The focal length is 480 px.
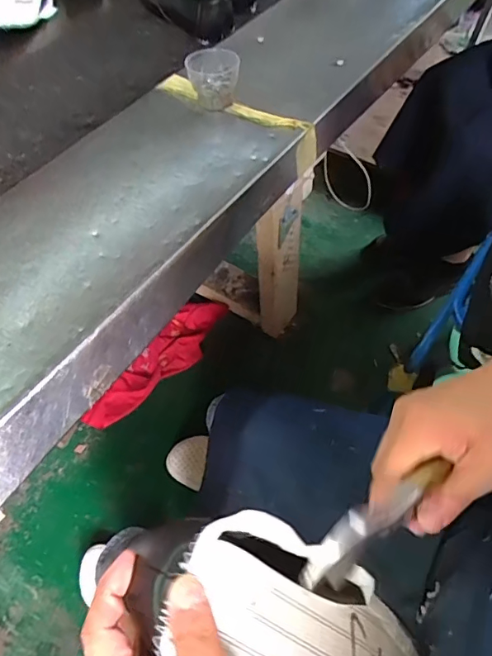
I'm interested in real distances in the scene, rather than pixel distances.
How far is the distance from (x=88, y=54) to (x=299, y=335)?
73.8cm

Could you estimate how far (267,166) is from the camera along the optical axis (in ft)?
1.75

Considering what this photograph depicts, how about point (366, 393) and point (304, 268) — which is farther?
point (304, 268)

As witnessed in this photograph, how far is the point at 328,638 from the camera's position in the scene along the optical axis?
0.31 m

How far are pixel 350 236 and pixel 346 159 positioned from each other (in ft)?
1.42

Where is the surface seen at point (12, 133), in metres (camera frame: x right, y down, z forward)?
(-0.326, -0.271, 0.677)

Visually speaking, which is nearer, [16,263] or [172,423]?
[16,263]

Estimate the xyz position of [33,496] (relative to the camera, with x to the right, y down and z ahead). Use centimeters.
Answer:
(-46.3, 36.6, 105.7)

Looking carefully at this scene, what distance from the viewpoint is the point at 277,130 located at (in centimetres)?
56.6

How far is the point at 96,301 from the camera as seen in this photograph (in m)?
0.45

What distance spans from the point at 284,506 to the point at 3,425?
0.959 feet

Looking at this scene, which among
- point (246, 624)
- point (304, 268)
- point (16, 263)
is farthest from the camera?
point (304, 268)

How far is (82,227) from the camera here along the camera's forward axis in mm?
500

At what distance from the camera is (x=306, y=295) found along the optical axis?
1.25m

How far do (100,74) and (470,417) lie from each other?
736 millimetres

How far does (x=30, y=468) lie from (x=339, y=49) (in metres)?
0.64

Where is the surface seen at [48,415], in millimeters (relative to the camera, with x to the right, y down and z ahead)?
(-162, 72, 398)

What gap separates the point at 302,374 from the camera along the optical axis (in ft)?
3.92

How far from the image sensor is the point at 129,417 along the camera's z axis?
3.656ft

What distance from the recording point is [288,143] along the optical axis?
555mm

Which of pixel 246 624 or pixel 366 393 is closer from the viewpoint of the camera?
pixel 246 624

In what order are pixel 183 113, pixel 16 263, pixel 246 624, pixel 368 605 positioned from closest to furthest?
pixel 246 624, pixel 368 605, pixel 16 263, pixel 183 113

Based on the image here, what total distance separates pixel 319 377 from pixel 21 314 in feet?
2.77
